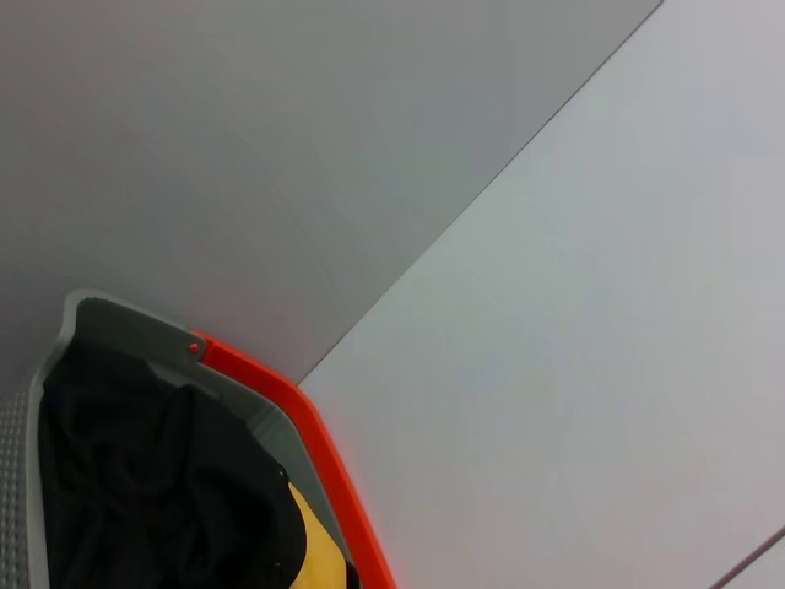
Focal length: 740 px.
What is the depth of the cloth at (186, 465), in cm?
45.2
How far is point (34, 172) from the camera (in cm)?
57.0
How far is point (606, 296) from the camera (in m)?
0.570
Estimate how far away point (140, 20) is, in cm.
53.6
